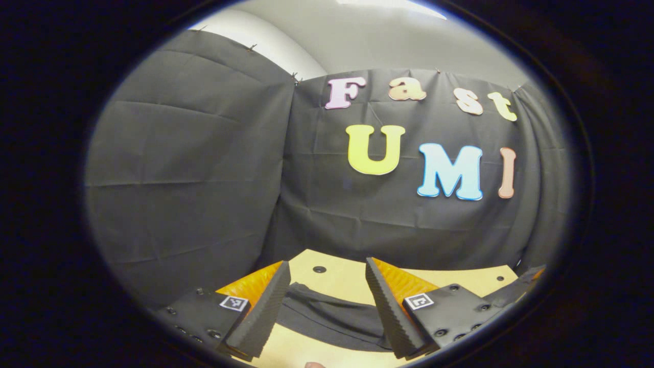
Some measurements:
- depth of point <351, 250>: 1.042 m
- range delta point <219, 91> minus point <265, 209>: -0.588 m
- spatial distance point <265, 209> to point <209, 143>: 0.810 m
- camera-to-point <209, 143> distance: 0.849 m
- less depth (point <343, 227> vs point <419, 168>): point <419, 168>
